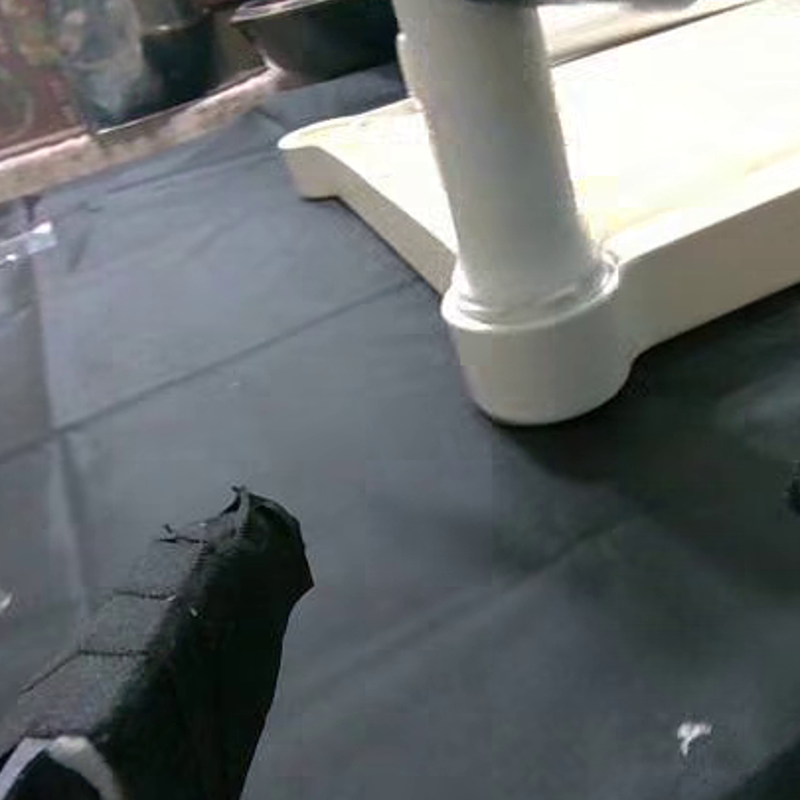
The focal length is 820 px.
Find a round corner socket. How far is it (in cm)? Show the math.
Pixel: (542, 370)
Endpoints: (458, 360), (630, 348)
Size in the image = √((630 − 458)² + (360 − 348)²) = 172 px
Physical size ≈ 4.9 cm
Distance from the camera = focal length × physical size ÷ size in the image = 820 × 4.9 ÷ 172 = 23.4 cm
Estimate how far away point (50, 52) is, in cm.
96.8
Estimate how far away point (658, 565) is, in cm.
18.4
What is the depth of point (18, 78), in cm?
96.4
